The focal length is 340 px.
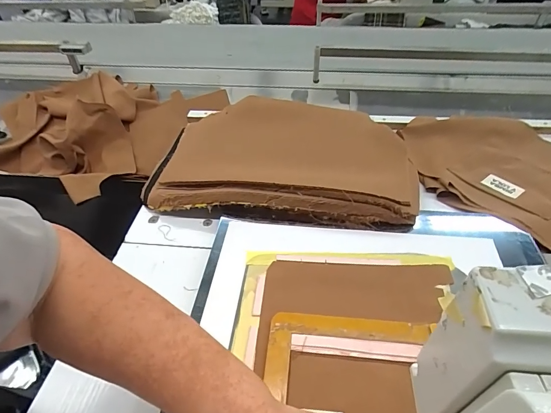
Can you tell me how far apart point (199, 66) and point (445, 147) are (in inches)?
28.56

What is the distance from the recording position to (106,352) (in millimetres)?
264

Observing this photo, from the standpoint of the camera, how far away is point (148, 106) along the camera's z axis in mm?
962

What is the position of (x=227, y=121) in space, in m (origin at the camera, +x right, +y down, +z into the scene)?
(-0.099, -0.176, 0.710)

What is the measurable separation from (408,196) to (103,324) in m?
0.457

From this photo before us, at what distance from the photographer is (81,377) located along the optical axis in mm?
374

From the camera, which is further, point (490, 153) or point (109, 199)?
point (109, 199)

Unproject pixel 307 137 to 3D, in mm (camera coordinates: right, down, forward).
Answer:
(61, -130, 645)

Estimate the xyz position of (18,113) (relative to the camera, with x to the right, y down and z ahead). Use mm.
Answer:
(-740, -267, 988)

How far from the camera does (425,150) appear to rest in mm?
627

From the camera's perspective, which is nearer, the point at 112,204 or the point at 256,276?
the point at 256,276

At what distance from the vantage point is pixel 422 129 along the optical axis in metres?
0.665

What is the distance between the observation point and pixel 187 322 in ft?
0.987

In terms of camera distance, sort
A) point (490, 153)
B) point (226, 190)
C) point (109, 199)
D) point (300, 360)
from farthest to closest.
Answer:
point (109, 199), point (490, 153), point (226, 190), point (300, 360)

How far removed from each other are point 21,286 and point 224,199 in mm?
326

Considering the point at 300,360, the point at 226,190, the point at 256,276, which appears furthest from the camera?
the point at 226,190

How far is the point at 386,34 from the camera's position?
1236 mm

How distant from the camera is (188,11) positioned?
1.413 meters

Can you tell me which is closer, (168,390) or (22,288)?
(22,288)

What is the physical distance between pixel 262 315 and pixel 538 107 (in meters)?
0.920

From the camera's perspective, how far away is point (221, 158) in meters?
0.609

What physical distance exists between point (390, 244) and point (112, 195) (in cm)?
58.9

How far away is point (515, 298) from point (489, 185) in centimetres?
50.1
